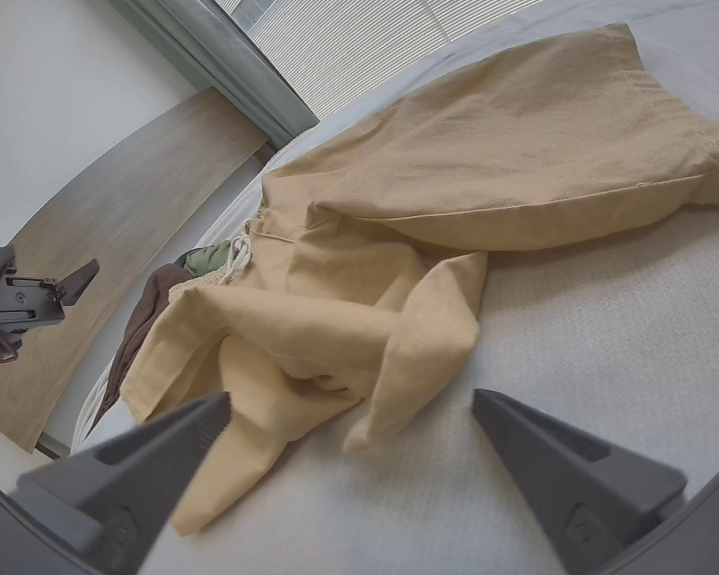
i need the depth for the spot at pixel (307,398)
Around 119 mm.
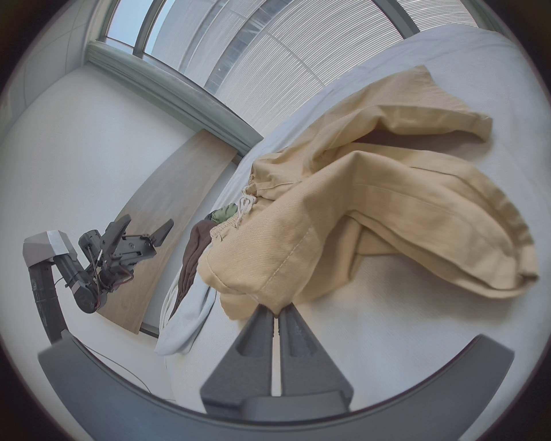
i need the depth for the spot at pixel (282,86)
Around 808 mm.
